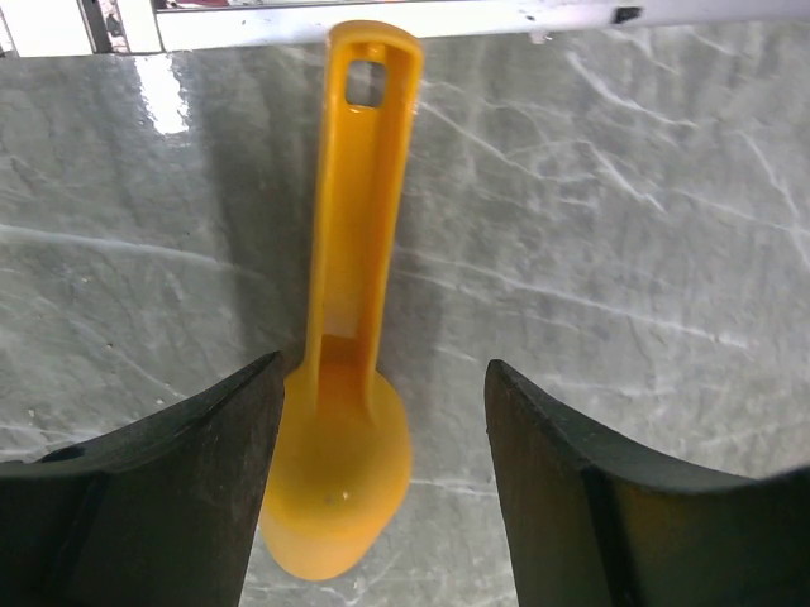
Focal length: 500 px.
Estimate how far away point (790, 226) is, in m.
0.199
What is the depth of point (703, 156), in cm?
17.6
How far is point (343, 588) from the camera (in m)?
0.251
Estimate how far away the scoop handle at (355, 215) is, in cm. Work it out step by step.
Real size: about 2.4 cm
Edges: (316, 213), (395, 219)
Size in pixels = sqrt((395 - 316)^2 + (219 - 213)^2) = 79 px
Depth = focal length * real size / size in pixels = 500 * 2.4 / 79 = 15.2 cm
